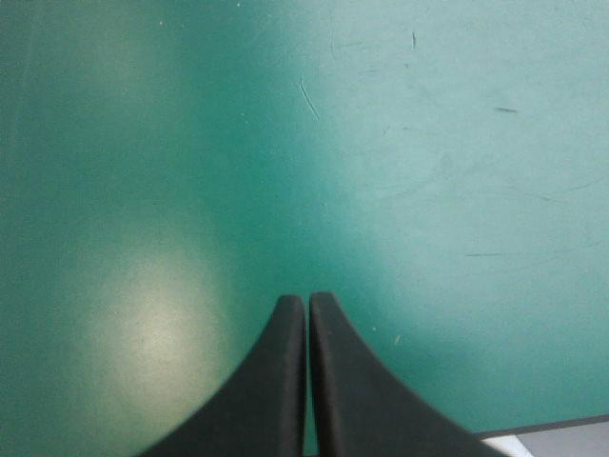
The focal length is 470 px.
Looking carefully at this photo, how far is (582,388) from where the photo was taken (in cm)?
18.6

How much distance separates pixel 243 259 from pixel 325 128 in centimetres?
7.0

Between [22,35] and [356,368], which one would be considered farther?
[22,35]

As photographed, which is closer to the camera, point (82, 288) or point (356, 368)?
point (356, 368)

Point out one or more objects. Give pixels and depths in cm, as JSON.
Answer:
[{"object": "bare teal-green cover", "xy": [380, 143], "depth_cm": 20.9}]

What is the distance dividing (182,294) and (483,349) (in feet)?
0.425

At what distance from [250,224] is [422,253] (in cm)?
7.6

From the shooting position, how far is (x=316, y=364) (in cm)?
9.4

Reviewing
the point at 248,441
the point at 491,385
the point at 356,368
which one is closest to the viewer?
the point at 248,441

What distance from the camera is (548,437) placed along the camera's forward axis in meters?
0.185

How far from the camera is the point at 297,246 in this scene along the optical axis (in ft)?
0.678

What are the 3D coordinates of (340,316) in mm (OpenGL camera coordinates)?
(8, -24, -102)

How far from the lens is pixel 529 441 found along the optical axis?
18.6 cm

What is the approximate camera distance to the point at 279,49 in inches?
8.66

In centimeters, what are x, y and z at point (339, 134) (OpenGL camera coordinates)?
(1.7, 3.2, -21.1)

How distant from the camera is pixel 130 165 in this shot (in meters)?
0.221

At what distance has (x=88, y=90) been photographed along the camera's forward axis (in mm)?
229

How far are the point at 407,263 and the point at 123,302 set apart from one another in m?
0.127
